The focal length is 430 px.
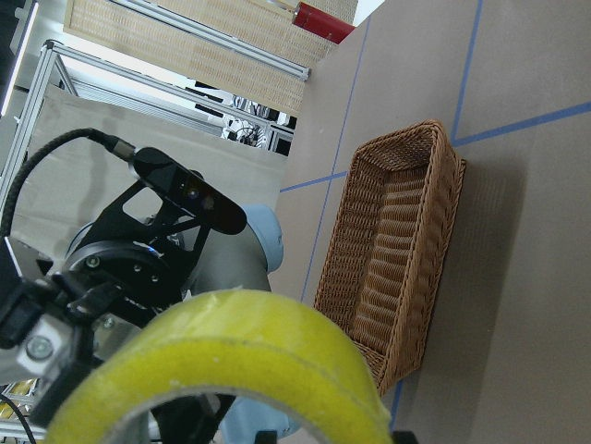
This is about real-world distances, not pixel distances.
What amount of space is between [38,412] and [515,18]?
0.620 metres

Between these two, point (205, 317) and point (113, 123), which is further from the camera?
point (113, 123)

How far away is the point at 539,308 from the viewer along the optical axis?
1.305ft

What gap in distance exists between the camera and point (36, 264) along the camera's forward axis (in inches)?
8.07

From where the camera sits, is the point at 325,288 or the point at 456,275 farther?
the point at 325,288

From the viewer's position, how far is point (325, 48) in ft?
5.605

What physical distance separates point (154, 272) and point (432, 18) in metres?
0.678

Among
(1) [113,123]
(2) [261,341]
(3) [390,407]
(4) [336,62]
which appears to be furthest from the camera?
(1) [113,123]

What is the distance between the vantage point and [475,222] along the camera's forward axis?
508 mm

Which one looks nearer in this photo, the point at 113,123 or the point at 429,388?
the point at 429,388

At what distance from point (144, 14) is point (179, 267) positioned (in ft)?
3.942

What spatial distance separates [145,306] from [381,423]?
192 millimetres

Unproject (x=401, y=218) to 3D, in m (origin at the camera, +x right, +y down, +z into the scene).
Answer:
(0.157, -0.003, 0.636)

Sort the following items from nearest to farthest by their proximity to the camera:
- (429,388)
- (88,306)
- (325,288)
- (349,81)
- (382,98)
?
(88,306), (429,388), (325,288), (382,98), (349,81)

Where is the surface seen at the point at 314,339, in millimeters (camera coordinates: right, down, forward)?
(5, 32, 112)

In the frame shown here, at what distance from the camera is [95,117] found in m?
1.628

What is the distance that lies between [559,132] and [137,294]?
42.2cm

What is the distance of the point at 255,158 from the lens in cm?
178.4

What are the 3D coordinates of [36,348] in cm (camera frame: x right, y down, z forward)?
(-10.9, 5.4, 17.8)

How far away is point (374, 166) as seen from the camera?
27.83 inches

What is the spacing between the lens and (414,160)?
0.623m

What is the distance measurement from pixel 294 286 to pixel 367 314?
1.278 ft

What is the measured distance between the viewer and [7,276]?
0.187 meters
